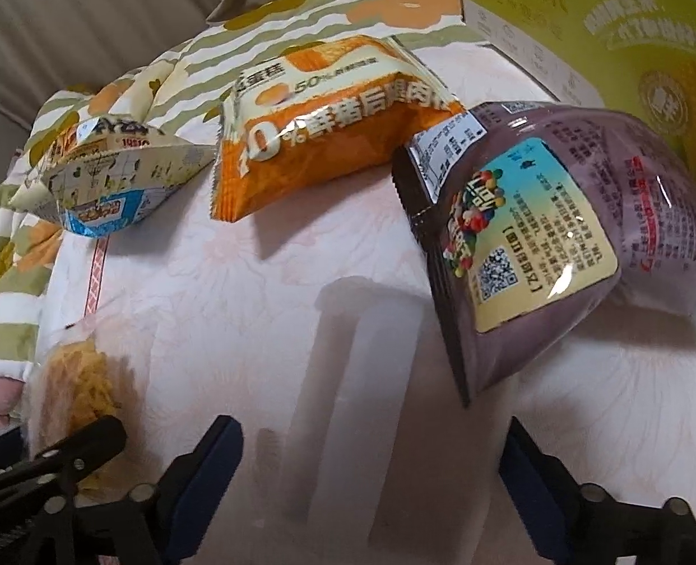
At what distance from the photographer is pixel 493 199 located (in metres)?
0.085

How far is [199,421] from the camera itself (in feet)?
0.461

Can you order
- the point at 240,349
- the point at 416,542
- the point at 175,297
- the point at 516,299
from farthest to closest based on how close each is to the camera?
the point at 175,297 → the point at 240,349 → the point at 416,542 → the point at 516,299

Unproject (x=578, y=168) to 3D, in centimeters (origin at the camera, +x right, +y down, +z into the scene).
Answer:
(5.9, -3.2, 7.1)

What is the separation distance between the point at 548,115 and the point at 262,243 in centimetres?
13.9

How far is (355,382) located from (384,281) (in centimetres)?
4.4

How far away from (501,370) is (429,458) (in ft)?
0.178

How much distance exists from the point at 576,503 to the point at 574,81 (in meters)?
0.194

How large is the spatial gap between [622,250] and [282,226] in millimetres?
148

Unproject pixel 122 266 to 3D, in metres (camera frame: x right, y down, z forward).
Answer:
(-0.154, -0.016, 0.198)

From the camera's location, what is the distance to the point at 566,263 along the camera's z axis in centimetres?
6.8

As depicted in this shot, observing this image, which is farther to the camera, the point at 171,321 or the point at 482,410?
the point at 171,321

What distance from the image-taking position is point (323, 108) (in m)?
0.125

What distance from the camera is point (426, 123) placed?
0.443ft

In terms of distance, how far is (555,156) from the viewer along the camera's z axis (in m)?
0.076

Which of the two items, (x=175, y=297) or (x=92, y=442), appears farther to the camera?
(x=175, y=297)

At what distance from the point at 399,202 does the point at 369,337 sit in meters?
0.067

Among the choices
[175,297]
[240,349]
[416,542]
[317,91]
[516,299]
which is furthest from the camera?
[175,297]

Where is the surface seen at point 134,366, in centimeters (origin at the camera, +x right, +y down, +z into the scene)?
(-12.1, 4.3, 16.3)

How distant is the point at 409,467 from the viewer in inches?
4.40

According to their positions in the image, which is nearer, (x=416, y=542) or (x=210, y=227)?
(x=416, y=542)

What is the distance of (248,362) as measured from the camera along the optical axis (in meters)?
0.146

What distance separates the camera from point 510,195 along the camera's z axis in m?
0.081
